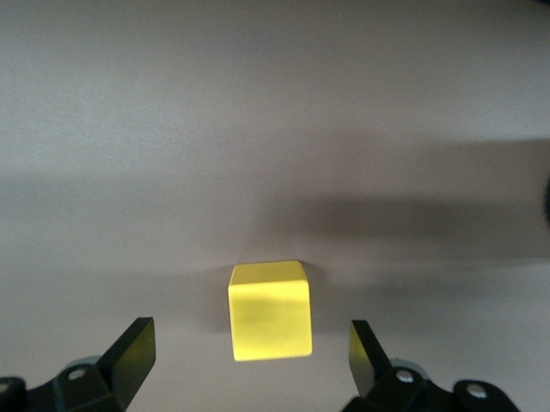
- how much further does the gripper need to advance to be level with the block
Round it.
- ~4 cm.
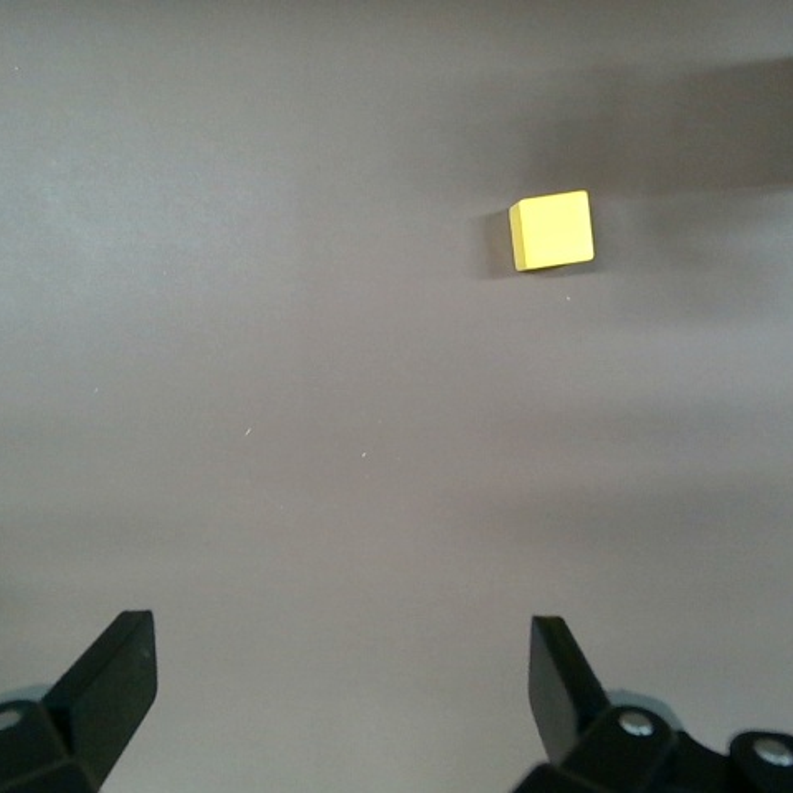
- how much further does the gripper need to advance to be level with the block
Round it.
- ~31 cm.
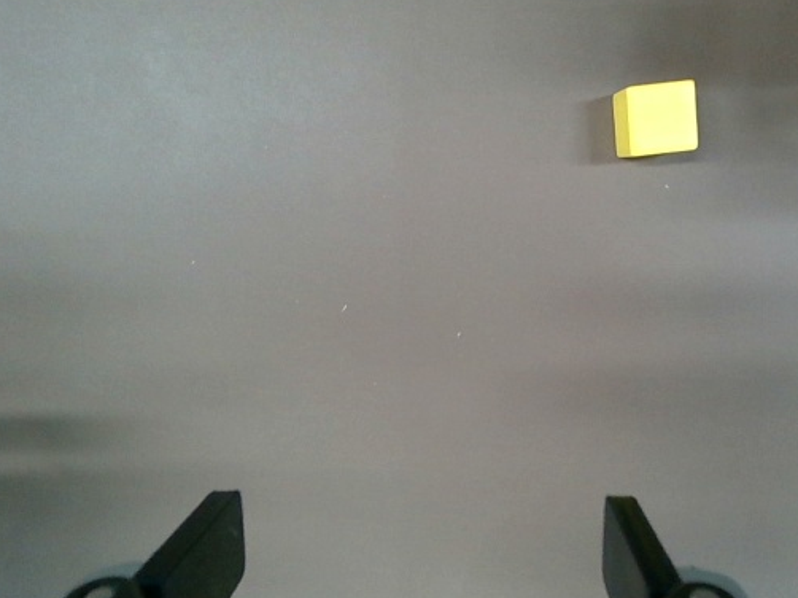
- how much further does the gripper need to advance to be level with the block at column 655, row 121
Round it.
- ~30 cm.
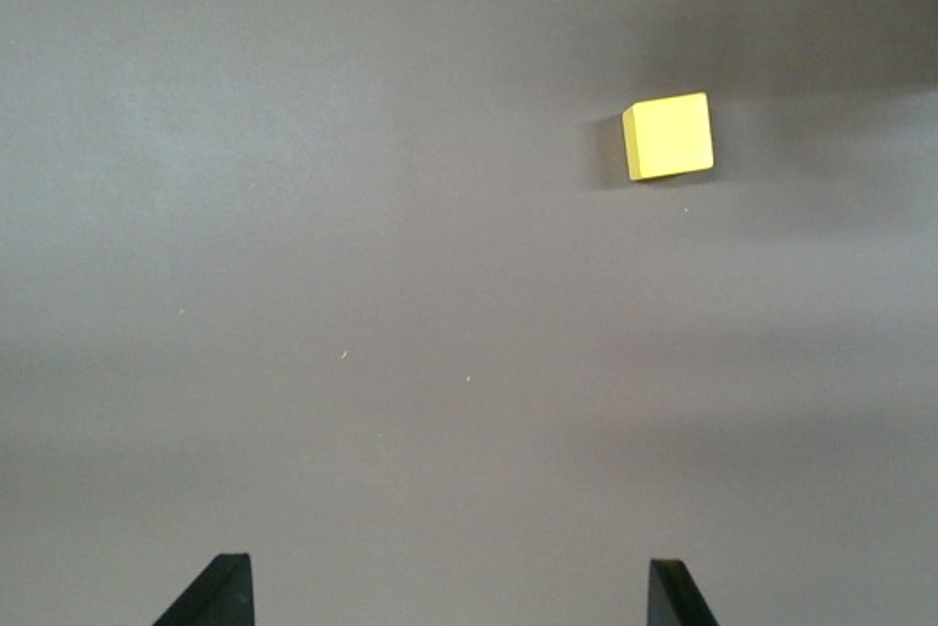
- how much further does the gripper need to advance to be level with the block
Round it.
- ~31 cm.
